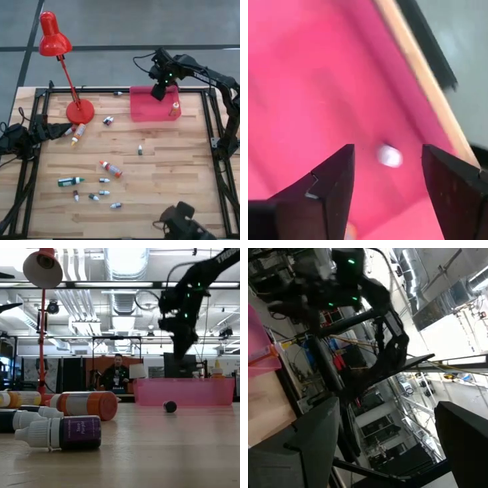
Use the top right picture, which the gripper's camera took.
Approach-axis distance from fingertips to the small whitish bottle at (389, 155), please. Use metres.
The small whitish bottle at (389, 155) is 0.081 m ahead.

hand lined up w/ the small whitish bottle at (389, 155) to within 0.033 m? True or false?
False

